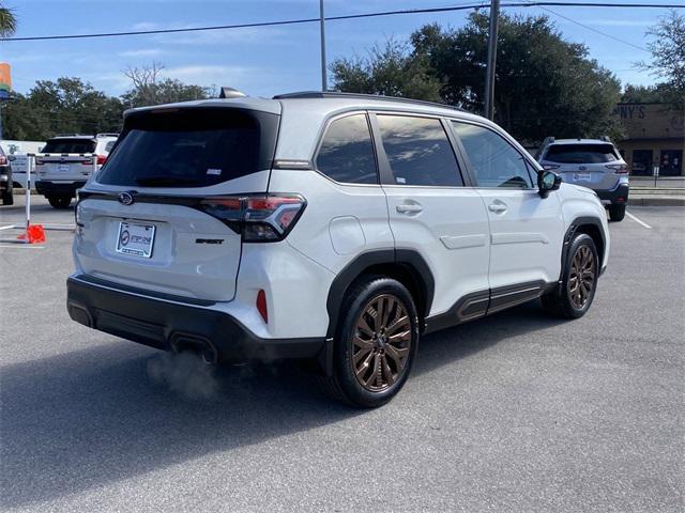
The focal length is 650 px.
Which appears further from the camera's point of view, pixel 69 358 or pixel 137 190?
pixel 69 358

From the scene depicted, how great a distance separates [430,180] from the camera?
4398 mm

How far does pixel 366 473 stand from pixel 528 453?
2.96ft

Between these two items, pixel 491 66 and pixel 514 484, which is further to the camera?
pixel 491 66

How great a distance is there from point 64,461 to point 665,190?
1040 inches

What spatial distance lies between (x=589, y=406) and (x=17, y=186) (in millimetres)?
24346

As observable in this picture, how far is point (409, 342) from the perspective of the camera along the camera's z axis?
420 centimetres

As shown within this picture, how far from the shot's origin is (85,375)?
462 centimetres

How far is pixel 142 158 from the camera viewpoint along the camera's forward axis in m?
3.97

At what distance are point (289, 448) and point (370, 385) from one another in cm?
69

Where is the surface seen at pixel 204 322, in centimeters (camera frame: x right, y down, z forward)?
(-72, 34, 337)

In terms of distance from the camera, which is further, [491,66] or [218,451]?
[491,66]

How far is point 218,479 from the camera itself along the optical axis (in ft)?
10.5

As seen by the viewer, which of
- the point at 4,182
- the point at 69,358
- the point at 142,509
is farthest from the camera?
the point at 4,182

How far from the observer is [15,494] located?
3.05 m

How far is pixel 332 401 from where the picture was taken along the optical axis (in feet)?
13.6

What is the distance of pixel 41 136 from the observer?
72.3 m

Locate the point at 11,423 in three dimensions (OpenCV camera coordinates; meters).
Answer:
(-1.95, 0.99, 3.83)

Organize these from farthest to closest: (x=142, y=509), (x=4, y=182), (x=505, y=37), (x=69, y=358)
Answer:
(x=505, y=37) > (x=4, y=182) > (x=69, y=358) > (x=142, y=509)

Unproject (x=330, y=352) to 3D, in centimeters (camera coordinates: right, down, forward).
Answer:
(-7, 54, 367)

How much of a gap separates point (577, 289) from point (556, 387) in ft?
6.40

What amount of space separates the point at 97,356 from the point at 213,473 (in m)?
2.22

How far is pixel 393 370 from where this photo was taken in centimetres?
415
